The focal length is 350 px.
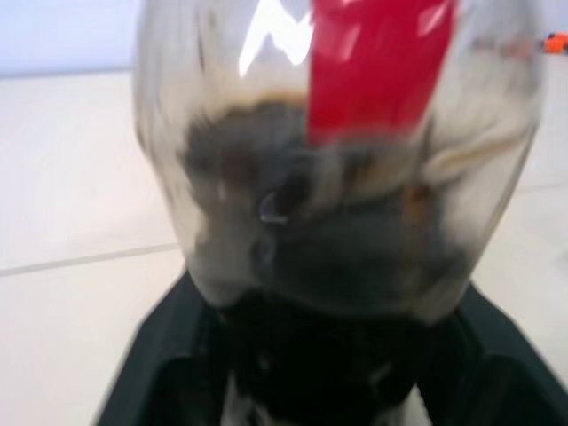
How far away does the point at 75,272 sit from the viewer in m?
0.154

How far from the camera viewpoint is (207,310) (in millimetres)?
68

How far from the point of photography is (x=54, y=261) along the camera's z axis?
0.160 m

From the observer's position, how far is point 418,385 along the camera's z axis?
3.00 inches

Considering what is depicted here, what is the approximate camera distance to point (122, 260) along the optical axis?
159mm

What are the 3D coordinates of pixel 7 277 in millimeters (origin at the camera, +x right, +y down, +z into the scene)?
(-122, 28, 152)

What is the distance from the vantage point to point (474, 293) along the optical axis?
0.076 m

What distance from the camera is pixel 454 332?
0.069 metres

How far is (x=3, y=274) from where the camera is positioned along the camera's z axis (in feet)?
0.503

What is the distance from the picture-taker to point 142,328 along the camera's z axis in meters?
0.066
